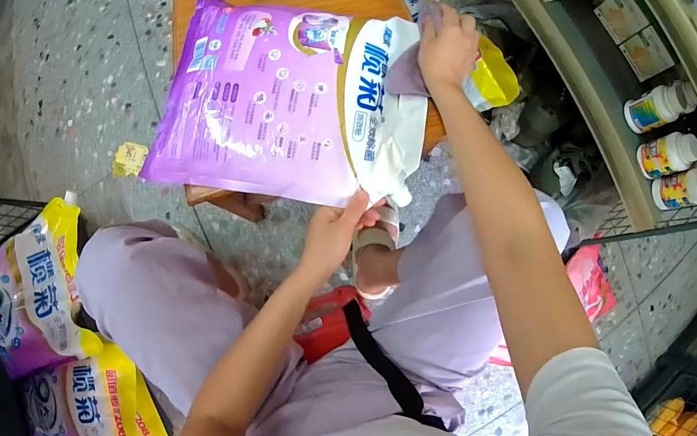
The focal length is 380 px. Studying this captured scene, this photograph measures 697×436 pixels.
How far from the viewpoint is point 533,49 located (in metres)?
0.680

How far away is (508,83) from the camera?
534mm

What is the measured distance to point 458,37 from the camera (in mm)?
440

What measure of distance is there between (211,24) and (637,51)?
69.4cm

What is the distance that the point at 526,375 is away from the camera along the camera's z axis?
0.271 meters

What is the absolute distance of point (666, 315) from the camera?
3.127 ft

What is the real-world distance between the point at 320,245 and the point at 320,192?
0.064 meters

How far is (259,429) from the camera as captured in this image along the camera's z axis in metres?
0.454

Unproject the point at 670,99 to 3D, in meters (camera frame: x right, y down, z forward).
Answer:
(0.484, -0.184, 0.399)

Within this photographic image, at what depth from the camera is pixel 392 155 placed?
46.8 centimetres

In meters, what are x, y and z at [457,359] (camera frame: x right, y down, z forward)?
(0.153, 0.200, 0.496)

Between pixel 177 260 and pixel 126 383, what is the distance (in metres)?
0.394

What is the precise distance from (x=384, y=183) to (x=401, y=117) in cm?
8.9

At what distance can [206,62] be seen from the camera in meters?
0.424

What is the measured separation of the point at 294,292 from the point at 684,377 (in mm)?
1382

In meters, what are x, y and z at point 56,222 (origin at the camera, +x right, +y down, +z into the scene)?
(-0.616, 0.007, 0.623)

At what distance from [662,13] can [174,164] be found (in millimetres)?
630

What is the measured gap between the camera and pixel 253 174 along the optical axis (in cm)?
44.1
